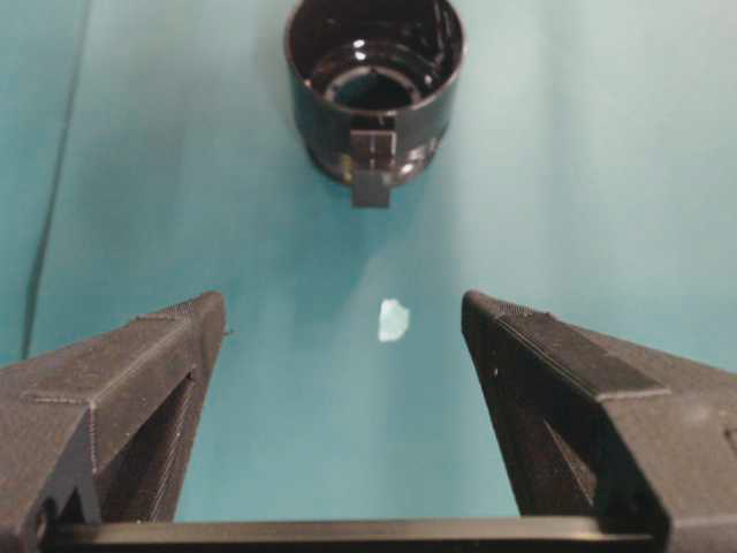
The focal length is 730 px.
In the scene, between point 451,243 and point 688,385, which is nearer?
point 688,385

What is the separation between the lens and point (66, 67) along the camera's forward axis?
0.363 m

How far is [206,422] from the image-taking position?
11.52 inches

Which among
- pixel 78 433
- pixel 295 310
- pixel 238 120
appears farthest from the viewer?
pixel 238 120

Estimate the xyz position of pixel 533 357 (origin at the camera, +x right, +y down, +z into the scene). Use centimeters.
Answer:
(2.7, 1.3, 10.9)

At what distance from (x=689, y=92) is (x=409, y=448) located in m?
0.224

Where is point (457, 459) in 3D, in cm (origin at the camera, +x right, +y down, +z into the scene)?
(4.0, 7.3, 28.7)

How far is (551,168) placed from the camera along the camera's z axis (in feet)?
1.118

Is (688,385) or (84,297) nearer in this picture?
(688,385)

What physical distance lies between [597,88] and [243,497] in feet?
0.828

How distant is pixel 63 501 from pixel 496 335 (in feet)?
0.250

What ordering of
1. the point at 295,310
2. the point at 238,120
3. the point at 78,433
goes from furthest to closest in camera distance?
the point at 238,120, the point at 295,310, the point at 78,433

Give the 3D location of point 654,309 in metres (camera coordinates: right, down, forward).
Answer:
(0.128, 0.016, 0.313)

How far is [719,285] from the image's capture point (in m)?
0.318

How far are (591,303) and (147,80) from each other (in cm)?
23.4

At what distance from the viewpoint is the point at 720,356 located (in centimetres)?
30.4

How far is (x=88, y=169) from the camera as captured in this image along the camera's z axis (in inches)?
13.33

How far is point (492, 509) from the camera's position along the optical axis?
279mm

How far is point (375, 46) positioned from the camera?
33.6 centimetres

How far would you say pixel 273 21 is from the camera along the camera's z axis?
0.375m

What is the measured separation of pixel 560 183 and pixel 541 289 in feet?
0.179

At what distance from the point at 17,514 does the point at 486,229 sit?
27.5 cm

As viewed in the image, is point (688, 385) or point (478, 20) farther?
point (478, 20)
